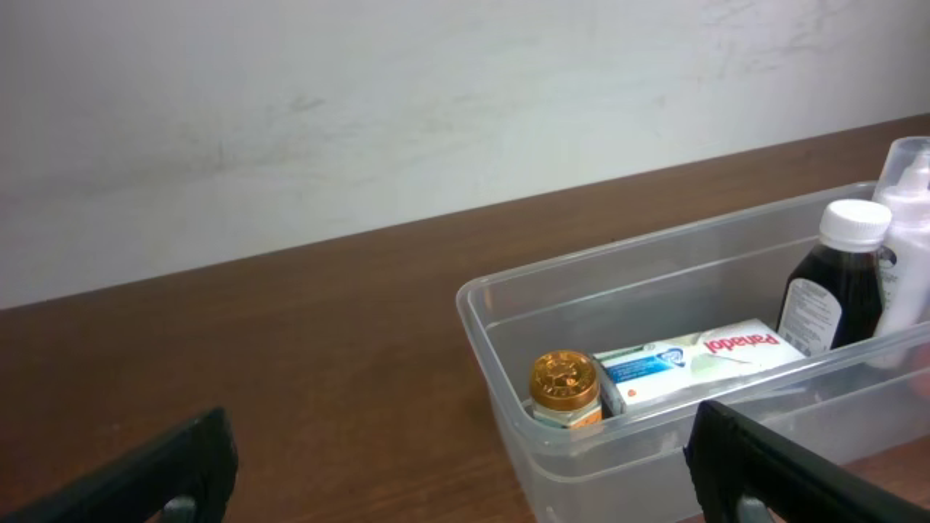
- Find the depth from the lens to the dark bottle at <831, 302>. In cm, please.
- Seen from the camera, the dark bottle at <831, 302> lies at a depth of 28.0 centimetres.
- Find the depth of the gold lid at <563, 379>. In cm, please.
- Seen from the camera, the gold lid at <563, 379> lies at a depth of 27.3 centimetres.
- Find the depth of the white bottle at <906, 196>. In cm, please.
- Seen from the camera, the white bottle at <906, 196> lies at a depth of 26.8 centimetres.
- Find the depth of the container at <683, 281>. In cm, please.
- Seen from the camera, the container at <683, 281> lies at a depth of 32.6 centimetres.
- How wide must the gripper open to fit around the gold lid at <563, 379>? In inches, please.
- The width across the gold lid at <563, 379> works out to 1.5 inches.
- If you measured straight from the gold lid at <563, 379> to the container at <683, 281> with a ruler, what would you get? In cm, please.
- The gold lid at <563, 379> and the container at <683, 281> sit about 12.1 centimetres from each other.
